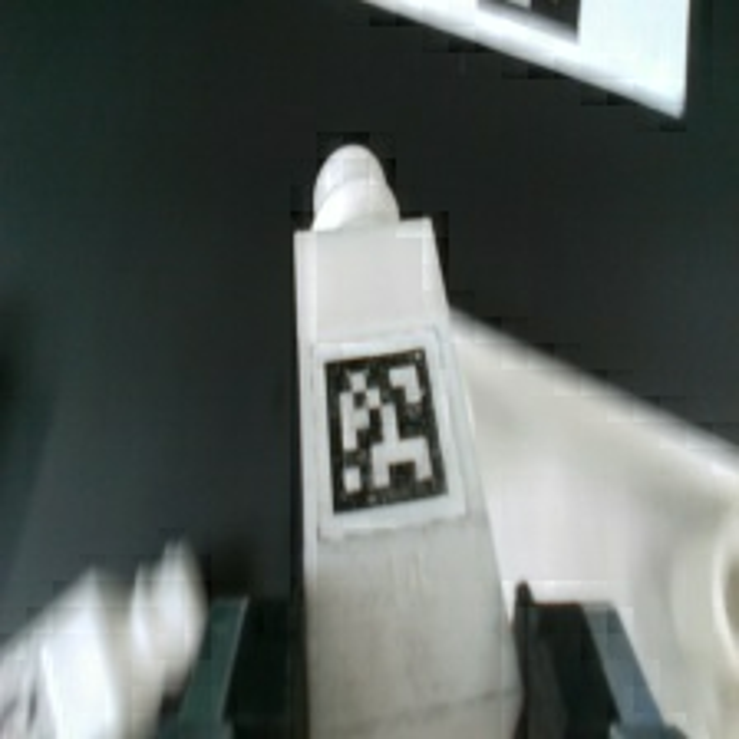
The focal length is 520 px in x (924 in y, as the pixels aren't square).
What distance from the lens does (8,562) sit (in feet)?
0.650

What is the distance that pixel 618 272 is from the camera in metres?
0.221

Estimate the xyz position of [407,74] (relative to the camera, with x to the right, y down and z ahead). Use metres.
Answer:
(0.015, -0.075, 0.240)

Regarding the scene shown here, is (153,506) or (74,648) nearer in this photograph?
(74,648)

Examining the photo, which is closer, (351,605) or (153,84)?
(351,605)

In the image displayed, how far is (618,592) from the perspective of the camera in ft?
0.649

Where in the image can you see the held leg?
(381, 397)

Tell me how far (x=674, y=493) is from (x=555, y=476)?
0.144 feet

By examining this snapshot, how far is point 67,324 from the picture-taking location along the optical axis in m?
0.215

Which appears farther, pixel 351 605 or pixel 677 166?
pixel 677 166

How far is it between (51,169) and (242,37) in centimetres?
9.0

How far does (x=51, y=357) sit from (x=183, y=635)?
0.092m

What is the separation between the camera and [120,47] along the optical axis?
241 millimetres

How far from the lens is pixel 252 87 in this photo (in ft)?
0.779

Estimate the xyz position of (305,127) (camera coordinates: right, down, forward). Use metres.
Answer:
(-0.031, -0.060, 0.234)

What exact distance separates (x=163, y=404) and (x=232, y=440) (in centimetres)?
3.0

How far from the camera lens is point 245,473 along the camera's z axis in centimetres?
20.5

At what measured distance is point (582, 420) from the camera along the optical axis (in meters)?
0.206
